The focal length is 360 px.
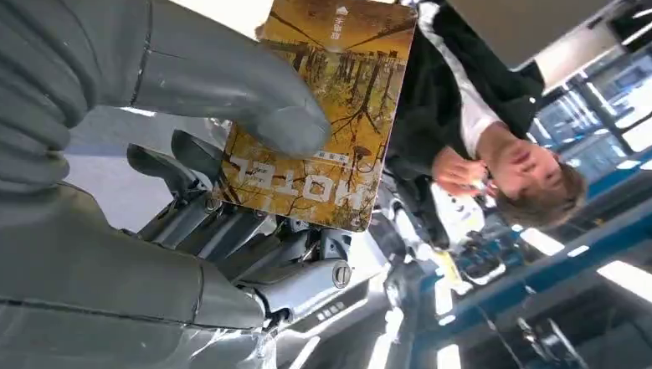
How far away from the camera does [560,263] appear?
145.80 inches

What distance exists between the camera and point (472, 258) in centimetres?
216.0

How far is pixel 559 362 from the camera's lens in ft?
6.327

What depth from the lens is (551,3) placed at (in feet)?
1.170

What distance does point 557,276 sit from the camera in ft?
12.330

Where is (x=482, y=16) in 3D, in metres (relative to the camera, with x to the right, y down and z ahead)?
(0.162, -0.175, 0.379)

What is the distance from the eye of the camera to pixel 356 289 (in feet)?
17.291

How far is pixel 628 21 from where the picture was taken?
2.494 metres

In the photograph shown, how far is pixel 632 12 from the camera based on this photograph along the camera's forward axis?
2476mm

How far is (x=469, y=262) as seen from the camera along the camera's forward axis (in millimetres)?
2160
